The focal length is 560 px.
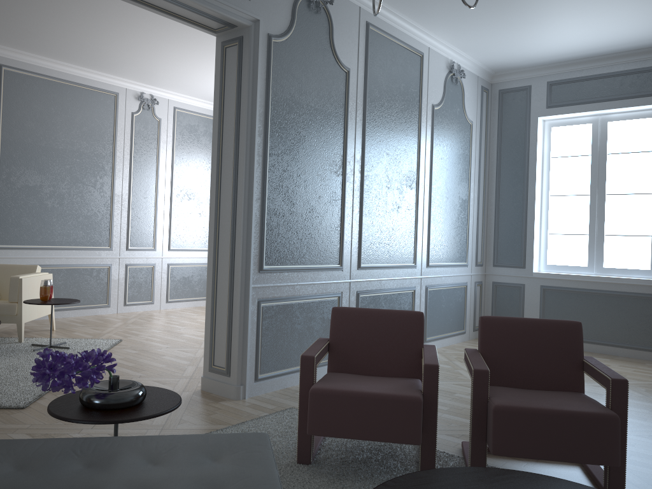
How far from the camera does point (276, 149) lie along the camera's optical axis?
3.48m

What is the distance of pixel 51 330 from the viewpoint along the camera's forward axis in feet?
14.8

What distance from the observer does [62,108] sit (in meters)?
6.10

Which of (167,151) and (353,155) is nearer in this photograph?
(353,155)

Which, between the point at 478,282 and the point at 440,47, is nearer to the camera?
the point at 440,47

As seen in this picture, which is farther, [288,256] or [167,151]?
[167,151]

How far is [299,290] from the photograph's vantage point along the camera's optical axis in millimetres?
3671

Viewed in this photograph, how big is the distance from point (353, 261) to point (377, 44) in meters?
1.66

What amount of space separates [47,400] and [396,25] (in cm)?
360

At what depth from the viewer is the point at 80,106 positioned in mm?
6252

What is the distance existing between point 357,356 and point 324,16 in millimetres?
2347

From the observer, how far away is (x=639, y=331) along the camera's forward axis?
500 centimetres

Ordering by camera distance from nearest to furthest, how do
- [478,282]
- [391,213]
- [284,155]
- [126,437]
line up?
[126,437]
[284,155]
[391,213]
[478,282]

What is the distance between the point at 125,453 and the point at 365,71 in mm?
3327

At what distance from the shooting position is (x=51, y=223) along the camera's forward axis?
19.8 ft

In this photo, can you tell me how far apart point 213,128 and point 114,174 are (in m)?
3.56

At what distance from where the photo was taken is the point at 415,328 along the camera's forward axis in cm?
266

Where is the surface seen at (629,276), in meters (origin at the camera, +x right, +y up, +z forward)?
(2.81, -0.39, 5.22)

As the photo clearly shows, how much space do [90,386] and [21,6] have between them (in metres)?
4.04

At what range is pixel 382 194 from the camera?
4.40 meters

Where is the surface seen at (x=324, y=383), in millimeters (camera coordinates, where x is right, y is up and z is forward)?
(-7, -609, 2308)

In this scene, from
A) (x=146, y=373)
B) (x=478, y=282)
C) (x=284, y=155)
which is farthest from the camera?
(x=478, y=282)

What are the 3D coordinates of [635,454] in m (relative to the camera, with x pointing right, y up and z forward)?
(1.45, -1.03, 2.65)
